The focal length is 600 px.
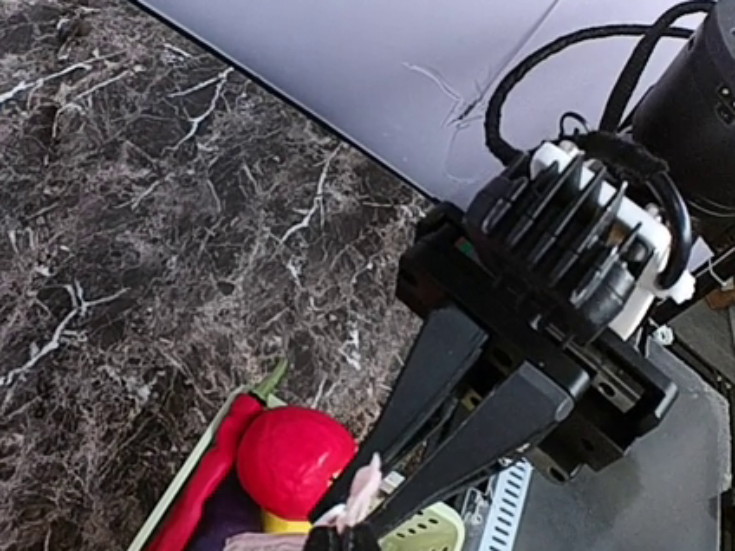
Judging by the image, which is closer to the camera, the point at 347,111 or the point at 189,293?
the point at 189,293

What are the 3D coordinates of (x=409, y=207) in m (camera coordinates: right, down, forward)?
(0.053, -0.085, 0.740)

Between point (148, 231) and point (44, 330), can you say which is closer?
point (44, 330)

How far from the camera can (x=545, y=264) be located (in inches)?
4.07

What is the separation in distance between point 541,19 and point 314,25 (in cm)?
29.3

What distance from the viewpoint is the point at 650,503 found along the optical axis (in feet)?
2.171

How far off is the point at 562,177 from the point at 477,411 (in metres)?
0.083

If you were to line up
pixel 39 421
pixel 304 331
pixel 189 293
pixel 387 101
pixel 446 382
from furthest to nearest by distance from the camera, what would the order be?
1. pixel 387 101
2. pixel 304 331
3. pixel 189 293
4. pixel 39 421
5. pixel 446 382

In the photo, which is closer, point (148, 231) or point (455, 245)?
point (455, 245)

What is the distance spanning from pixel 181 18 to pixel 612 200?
82.6 centimetres

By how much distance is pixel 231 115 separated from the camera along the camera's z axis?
67.2 centimetres

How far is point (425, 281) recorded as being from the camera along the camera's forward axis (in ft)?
0.624

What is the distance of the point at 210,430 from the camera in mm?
377

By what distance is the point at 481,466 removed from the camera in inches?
6.47

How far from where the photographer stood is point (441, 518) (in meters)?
0.431

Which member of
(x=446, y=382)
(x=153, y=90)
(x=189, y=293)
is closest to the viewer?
(x=446, y=382)

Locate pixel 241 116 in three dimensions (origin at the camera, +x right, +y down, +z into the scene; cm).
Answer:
(-14.9, -18.8, 68.0)

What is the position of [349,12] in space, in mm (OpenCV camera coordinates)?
(-20, -333, 705)

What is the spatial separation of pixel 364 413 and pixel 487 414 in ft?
1.279

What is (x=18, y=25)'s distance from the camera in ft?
1.900

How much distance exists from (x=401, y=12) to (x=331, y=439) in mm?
536

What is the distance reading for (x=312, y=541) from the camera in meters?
0.085

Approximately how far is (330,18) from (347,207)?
0.838 ft
